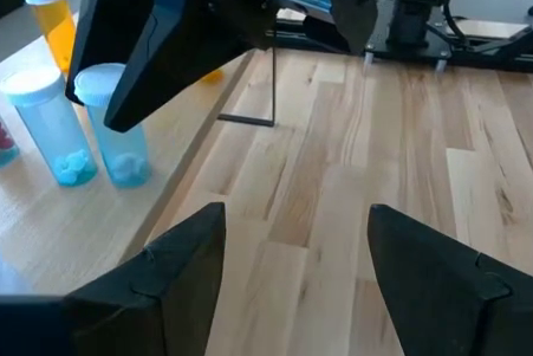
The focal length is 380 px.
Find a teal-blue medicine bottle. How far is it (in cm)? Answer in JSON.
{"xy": [32, 88], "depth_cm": 16.8}
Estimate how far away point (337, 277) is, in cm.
32.4
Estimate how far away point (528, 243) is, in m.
0.346
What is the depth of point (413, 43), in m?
0.580
